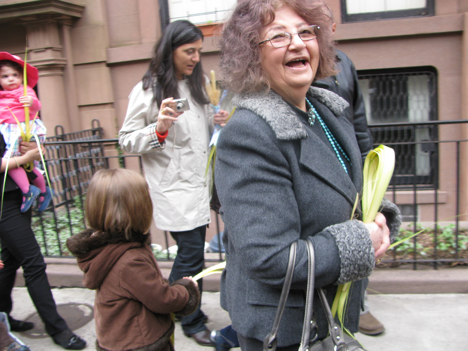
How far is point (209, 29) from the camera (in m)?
6.44
